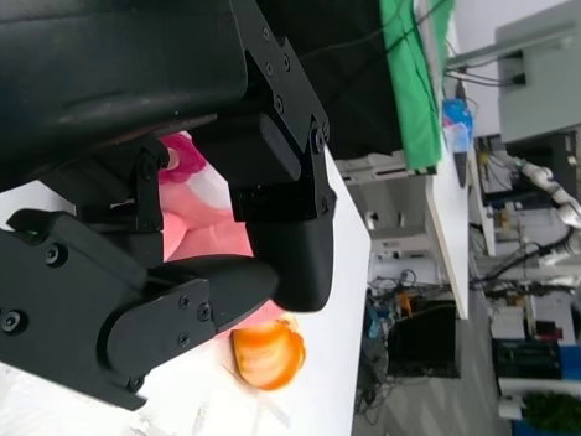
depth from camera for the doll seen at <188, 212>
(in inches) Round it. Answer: It's about 13 inches away.
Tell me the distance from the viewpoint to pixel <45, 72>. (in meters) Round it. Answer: Approximately 0.06 meters.
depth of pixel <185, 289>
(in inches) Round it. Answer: Looks like 4 inches.
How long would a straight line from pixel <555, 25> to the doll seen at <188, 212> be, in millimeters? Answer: approx 1483 millimeters
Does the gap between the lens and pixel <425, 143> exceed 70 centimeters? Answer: Yes.
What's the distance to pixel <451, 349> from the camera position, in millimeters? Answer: About 2514 millimeters from the camera.
